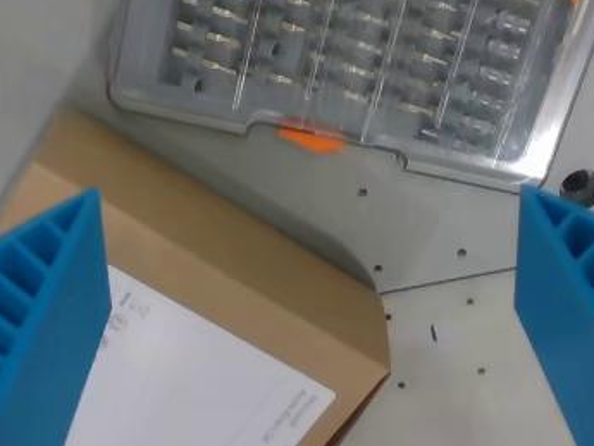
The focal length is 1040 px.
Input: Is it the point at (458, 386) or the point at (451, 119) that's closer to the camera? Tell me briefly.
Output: Looks like the point at (451, 119).
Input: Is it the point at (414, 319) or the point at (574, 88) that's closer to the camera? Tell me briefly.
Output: Looks like the point at (574, 88).
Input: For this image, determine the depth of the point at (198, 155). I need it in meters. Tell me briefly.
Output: Estimated at 0.420 m.
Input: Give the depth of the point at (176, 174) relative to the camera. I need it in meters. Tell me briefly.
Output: It's roughly 0.415 m from the lens.
